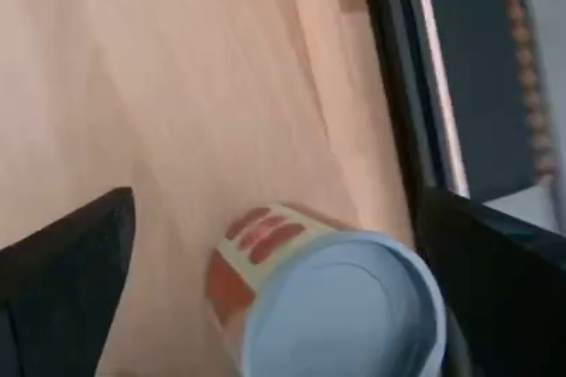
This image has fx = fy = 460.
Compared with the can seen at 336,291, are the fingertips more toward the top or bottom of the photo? top
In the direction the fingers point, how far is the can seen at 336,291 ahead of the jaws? 1.0 inches
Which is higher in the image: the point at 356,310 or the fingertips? the fingertips
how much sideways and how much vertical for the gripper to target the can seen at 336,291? right 0.8 inches / down 1.8 inches
